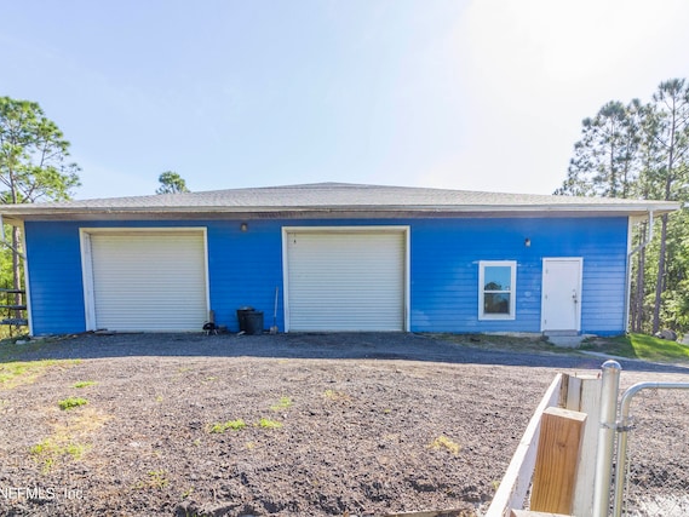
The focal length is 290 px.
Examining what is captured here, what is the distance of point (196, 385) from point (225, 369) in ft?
1.92

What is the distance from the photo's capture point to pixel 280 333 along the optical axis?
22.9 feet

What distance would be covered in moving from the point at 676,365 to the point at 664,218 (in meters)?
14.5

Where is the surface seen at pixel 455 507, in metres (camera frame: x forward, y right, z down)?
(1.75, 0.66, 1.48)

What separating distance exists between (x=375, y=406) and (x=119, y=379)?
3329 mm

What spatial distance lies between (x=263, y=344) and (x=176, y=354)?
60.2 inches

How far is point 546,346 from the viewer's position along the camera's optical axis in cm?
649

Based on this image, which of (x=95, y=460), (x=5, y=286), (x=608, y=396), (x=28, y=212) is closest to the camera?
(x=608, y=396)

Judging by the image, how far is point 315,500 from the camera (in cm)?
178

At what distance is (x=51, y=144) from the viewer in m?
13.5

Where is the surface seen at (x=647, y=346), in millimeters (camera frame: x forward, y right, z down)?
(6614, 6637, 1946)

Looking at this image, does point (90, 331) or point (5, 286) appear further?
point (5, 286)

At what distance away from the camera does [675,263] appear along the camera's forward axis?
1710 centimetres

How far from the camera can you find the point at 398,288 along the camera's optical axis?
7351 mm

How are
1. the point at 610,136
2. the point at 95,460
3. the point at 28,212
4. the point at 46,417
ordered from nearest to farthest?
the point at 95,460
the point at 46,417
the point at 28,212
the point at 610,136

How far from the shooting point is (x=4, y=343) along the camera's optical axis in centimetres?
639

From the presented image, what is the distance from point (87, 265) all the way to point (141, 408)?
5.90 m

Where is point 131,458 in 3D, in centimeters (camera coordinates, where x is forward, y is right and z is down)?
(211, -158, 148)

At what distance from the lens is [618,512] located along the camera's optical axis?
3.97 feet

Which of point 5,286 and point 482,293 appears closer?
point 482,293

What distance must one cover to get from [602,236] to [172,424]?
8.99 meters

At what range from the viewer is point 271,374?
12.7ft

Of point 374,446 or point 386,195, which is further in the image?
point 386,195
